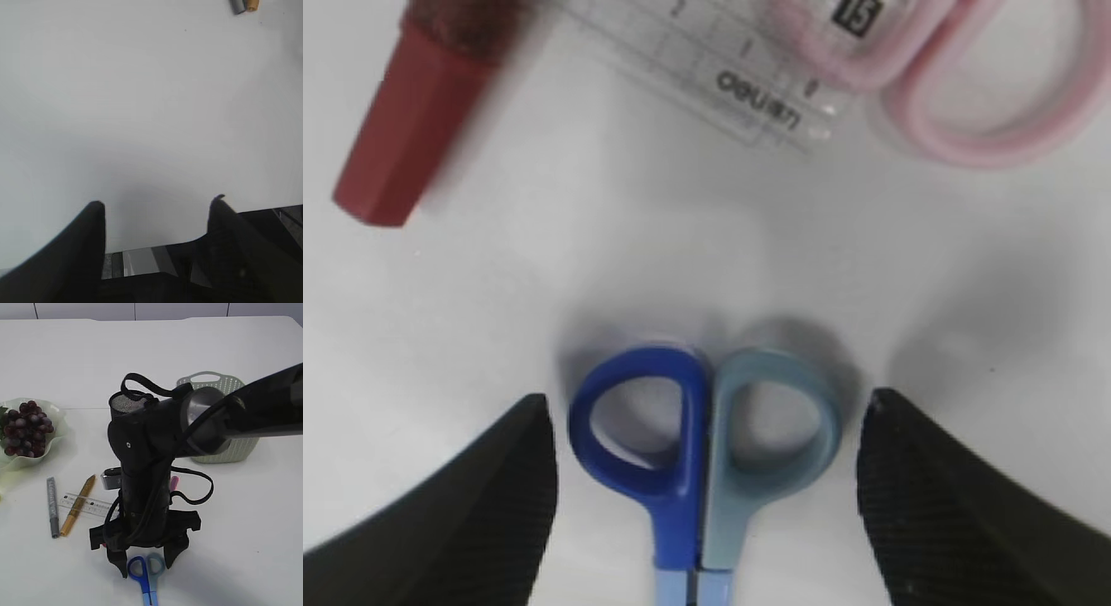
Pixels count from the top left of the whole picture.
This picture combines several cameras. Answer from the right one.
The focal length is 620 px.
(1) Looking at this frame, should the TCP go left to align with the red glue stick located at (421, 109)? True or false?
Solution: true
